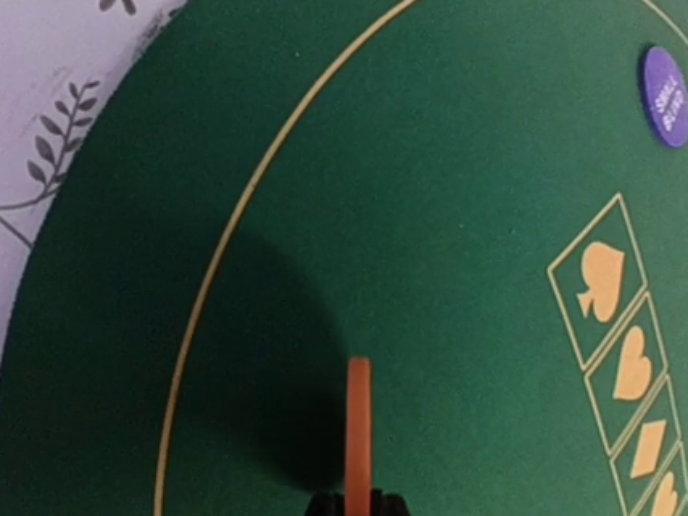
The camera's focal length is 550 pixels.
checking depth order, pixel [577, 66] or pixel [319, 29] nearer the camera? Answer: Pixel [319, 29]
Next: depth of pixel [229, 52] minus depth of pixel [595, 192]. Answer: -2.7 inches
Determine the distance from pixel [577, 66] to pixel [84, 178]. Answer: 6.6 inches
